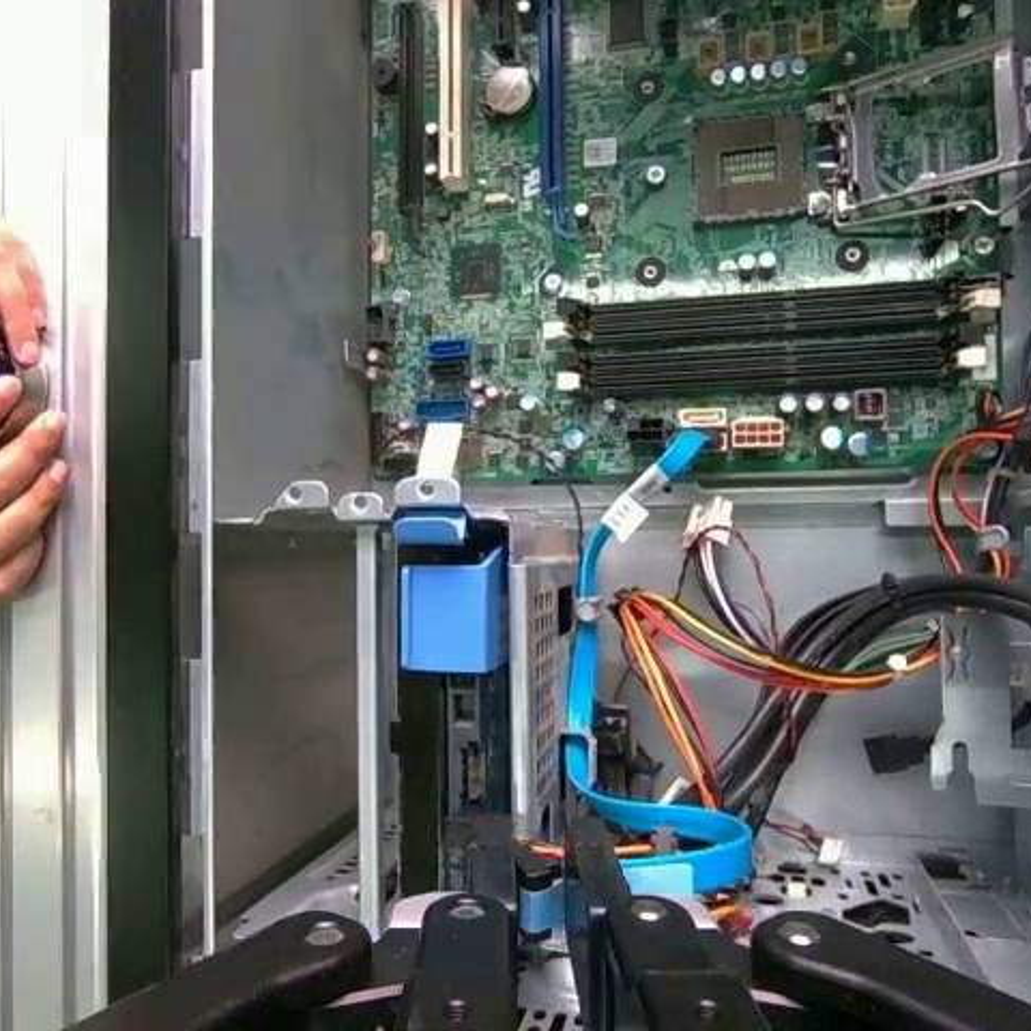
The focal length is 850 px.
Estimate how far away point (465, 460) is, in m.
0.353
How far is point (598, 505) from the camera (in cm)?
34.9
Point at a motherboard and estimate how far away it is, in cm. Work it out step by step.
Pixel: (662, 215)
Endpoints: (370, 240), (1002, 240)
Size in the image = 1002 − 370 = 632 px
Physical size ≈ 24.3 cm
Distance from the camera = focal length × physical size / size in the image = 850 × 24.3 / 632 = 32.7 cm
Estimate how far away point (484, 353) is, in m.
0.350
